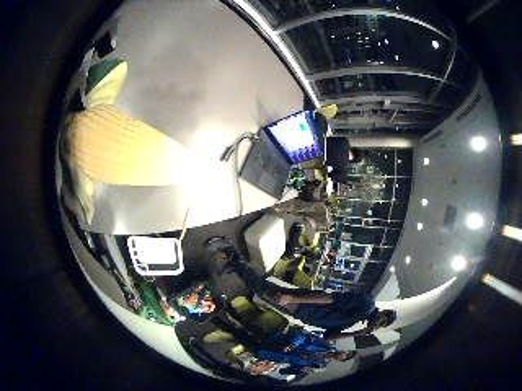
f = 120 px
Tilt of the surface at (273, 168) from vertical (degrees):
90°
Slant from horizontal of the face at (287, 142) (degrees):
69°
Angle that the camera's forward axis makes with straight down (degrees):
52°
